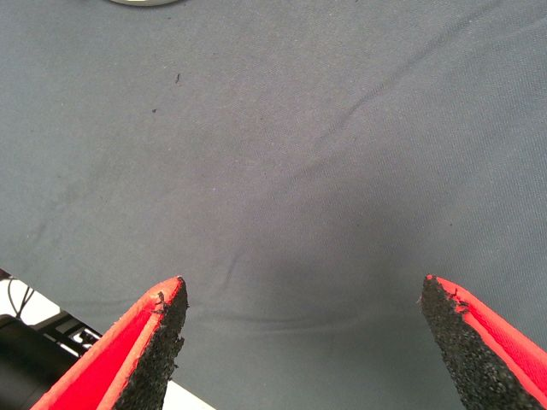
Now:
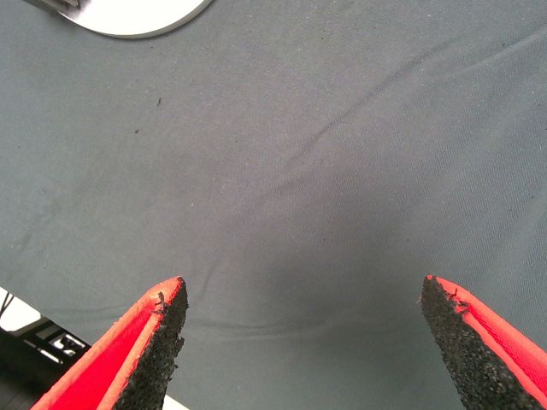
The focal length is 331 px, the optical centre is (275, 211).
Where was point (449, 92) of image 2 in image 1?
[500, 57]
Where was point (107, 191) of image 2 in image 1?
[123, 176]
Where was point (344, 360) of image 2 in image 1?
[379, 356]
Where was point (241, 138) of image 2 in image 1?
[267, 115]
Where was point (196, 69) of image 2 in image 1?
[217, 40]
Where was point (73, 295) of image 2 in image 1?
[91, 286]
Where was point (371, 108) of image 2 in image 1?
[411, 78]
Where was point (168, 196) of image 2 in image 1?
[189, 180]
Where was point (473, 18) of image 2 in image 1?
out of view
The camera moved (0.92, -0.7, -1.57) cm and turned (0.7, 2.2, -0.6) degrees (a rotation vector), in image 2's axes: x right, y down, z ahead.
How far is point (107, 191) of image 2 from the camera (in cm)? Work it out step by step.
Match in image 1: (123, 176)
Lens distortion: small
With the camera's turn undone = (123, 176) rotated by (-0.7, -2.2, 0.6) degrees = (108, 178)
Shift in y = 178 - 191 = -13 px
Pixels from centre = 178 - 211 = -33 px
Depth = (focal length * move down - pixels from centre * move ahead) / shift = (331 * (-0.7) - (-33) * (-1.57)) / (-13) = (-231.7 - 51.81) / (-13) = -283.51 / (-13) = 21.8 cm
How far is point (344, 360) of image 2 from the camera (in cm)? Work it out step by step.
Match in image 1: (379, 356)
Lens distortion: small
With the camera's turn undone = (379, 356) rotated by (-0.7, -2.2, 0.6) degrees = (364, 360)
Shift in x = 364 - 344 = 20 px
Pixels from centre = 364 - 275 = 89 px
Depth = (focal length * move right - pixels from centre * move ahead) / shift = (331 * 0.92 - 89 * (-1.57)) / 20 = (304.52 - (-139.73)) / 20 = 444.25 / 20 = 22.2 cm
